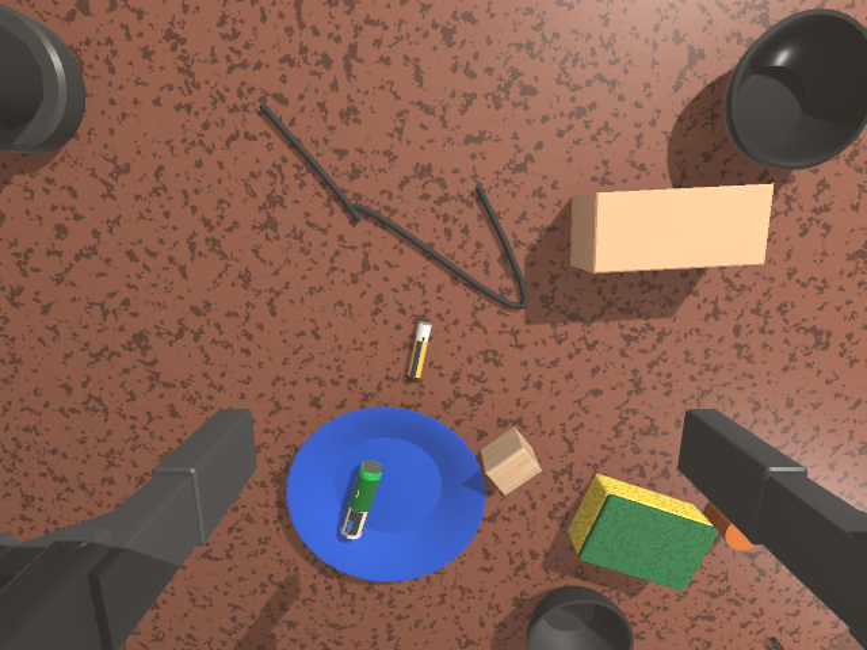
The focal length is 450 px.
The move that takes the tool tip to the block @ (x=510, y=461), in its own frame, is 5.1 cm right, 12.5 cm down and 20.5 cm forward.
With respect to the gripper tips, the lateral displacement of the plate @ (x=407, y=500) is 3.0 cm left.
Of the battery @ (x=419, y=350) and the sponge @ (x=641, y=532), the one with less distance to the fingertips is the battery.
The bowl @ (x=799, y=91) is located 37.1 cm from the end effector's fingertips.
Before approaching the battery @ (x=362, y=499), the arm must first move 6.5 cm left and 16.6 cm down.
To grasp the block @ (x=671, y=228), the jaws have to slide right.
Taken left-right from the claw, point (x=581, y=64) is located 9.6 cm right.
To center on point (x=212, y=337), the arm must translate left.
